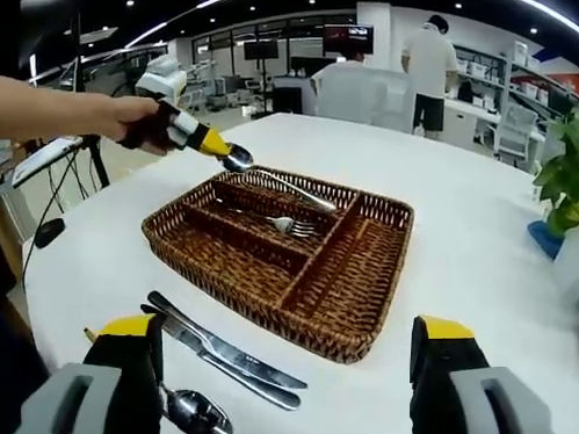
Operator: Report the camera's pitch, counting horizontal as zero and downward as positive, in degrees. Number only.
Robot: 35
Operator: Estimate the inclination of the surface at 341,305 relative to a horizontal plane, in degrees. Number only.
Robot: 1
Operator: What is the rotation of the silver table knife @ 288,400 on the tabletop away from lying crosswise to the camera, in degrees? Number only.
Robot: 28
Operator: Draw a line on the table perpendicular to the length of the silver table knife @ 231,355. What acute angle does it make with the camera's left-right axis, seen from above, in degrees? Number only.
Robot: 60
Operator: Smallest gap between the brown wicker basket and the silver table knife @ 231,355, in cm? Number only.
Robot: 3.1
